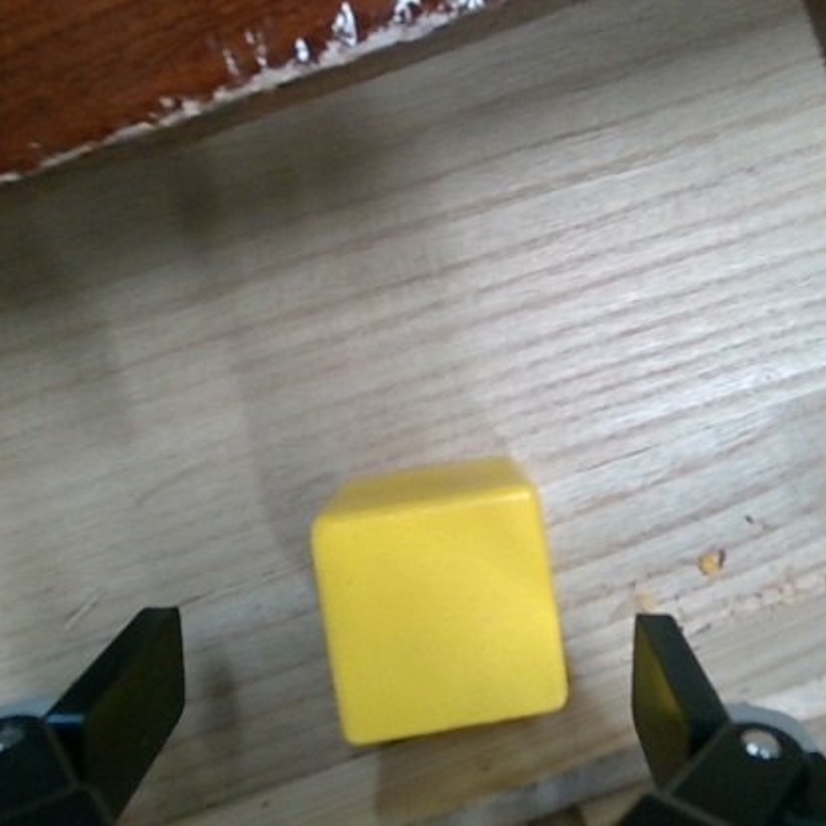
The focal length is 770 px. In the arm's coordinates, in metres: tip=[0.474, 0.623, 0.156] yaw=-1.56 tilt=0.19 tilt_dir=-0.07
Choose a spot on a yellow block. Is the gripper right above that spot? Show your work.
Yellow block: pixel (431, 556)
Going straight down, the gripper lands at: (415, 632)
Gap right in the picture ≈ 0.004 m
Gap up in the picture ≈ 0.016 m
Picture right, in the arm's axes = (cos(yaw), sin(yaw)) = (cos(-1.56), sin(-1.56)) = (0.011, -1.000)
Picture up, in the arm's axes = (-sin(yaw), cos(yaw)) = (1.000, 0.011)
Move = gap right * picture right + gap up * picture up = 0.004 * (0.011, -1.000) + 0.016 * (1.000, 0.011) = (0.016, -0.004) m
Goal = tip + move = (0.474, 0.623) + (0.016, -0.004) = (0.490, 0.619) m
Length of the move = sqrt(0.016^2 + (-0.004)^2) = 0.016 m
Lined up (within 0.02 m)? 0.016 < 0.02, so yes
